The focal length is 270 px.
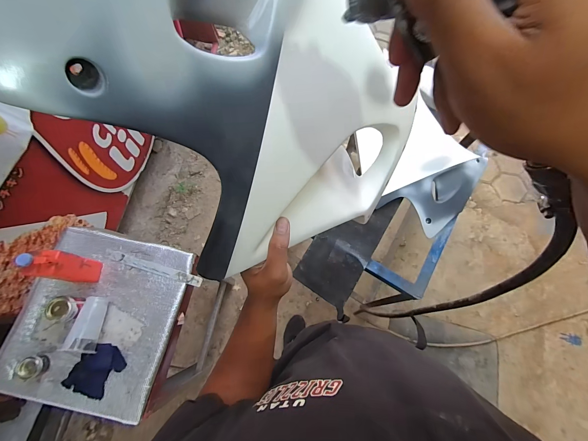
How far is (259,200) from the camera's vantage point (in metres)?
0.31

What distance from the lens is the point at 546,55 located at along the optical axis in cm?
10.3

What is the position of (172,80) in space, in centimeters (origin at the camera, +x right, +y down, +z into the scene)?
(-9.1, -10.5, 20.1)

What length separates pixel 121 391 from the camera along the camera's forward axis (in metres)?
0.77

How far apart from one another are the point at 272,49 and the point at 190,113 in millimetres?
112

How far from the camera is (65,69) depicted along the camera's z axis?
170 millimetres

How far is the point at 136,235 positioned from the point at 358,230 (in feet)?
4.37

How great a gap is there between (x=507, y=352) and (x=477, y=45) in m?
1.92

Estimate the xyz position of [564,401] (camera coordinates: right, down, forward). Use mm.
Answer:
(1277, 855, 1261)

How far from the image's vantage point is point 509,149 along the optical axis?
13.9 cm

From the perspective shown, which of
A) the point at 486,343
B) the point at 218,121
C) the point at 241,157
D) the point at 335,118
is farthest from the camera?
the point at 486,343

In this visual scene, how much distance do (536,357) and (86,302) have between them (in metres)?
2.09

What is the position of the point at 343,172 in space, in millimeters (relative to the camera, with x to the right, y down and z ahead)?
(92, -90, 504)

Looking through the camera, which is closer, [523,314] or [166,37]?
[166,37]

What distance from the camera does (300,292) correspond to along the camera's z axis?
1.57m

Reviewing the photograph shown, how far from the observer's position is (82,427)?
1.27 meters

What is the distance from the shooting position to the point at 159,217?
1.67 m

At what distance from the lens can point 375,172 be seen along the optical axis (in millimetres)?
539

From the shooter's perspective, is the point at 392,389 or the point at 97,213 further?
the point at 97,213

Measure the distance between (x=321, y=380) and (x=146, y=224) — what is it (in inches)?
63.54

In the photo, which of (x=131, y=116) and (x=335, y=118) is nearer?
(x=131, y=116)

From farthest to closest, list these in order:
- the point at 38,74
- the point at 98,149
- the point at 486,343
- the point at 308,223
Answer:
the point at 486,343, the point at 98,149, the point at 308,223, the point at 38,74

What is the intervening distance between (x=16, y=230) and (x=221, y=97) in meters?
1.17
